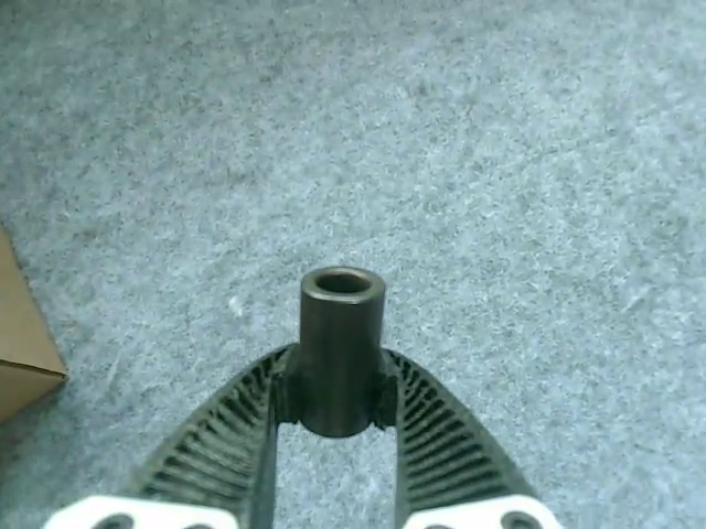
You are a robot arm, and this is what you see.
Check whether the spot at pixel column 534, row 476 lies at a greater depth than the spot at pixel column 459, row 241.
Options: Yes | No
No
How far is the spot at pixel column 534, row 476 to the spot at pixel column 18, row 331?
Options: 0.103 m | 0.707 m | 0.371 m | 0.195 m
0.195 m
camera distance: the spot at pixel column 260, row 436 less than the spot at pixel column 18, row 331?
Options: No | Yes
Yes
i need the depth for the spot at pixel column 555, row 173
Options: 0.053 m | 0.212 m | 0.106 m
0.212 m
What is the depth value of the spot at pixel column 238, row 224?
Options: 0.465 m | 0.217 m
0.217 m
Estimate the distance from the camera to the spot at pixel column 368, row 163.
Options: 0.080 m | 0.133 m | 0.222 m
0.222 m
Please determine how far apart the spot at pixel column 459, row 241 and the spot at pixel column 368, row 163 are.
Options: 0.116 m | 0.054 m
0.054 m
